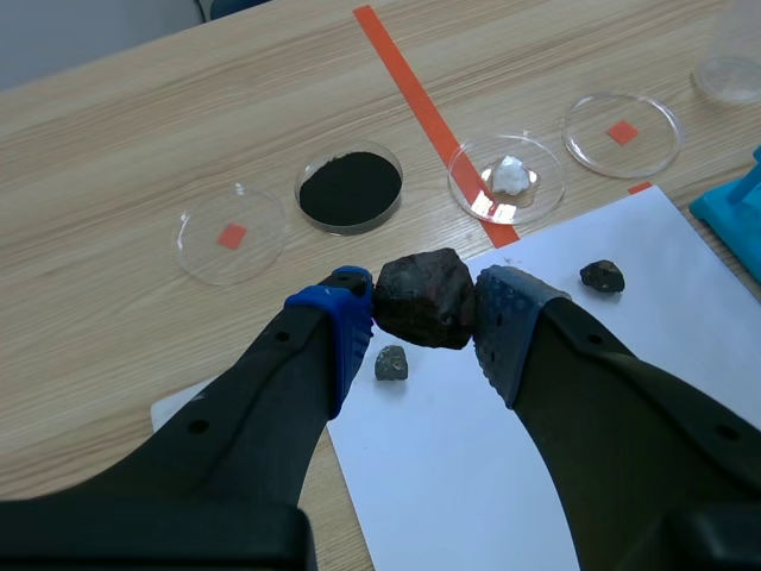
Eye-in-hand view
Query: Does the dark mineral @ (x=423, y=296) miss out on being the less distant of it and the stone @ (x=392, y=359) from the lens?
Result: no
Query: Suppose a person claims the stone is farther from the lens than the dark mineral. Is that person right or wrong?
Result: right
